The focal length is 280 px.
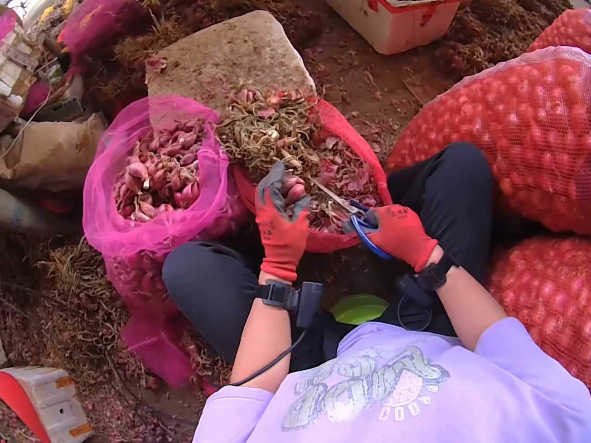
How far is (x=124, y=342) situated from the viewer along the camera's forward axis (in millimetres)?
790

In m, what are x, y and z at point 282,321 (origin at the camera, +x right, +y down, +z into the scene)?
(-0.017, 0.147, 0.390)

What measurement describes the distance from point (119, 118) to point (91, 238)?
11.18 inches

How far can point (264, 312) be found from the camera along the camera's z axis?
1.258ft

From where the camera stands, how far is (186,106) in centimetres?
58.8

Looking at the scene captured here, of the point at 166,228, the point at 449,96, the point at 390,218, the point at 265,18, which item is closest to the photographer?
the point at 390,218

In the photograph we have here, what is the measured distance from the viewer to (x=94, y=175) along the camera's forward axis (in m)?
0.48

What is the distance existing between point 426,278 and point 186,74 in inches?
31.02

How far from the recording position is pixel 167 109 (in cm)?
65.9

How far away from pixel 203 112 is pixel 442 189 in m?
0.53

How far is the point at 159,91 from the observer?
2.282 ft

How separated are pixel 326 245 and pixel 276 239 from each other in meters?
0.18

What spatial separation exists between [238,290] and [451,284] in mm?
316

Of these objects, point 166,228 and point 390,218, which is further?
point 166,228

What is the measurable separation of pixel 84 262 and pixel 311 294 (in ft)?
2.96

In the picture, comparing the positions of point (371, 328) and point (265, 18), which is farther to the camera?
point (265, 18)

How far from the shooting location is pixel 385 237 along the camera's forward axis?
40.3 cm

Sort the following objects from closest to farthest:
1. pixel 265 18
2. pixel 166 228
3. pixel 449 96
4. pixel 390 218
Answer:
pixel 390 218 < pixel 166 228 < pixel 449 96 < pixel 265 18

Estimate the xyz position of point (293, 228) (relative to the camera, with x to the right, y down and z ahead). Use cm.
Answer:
(-0.3, 1.0, 40.4)

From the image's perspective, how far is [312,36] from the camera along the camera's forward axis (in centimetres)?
99.6

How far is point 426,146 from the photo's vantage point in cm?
66.8

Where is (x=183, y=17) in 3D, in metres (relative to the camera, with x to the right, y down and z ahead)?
(-0.591, -1.132, 1.141)

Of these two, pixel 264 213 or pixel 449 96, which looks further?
pixel 449 96
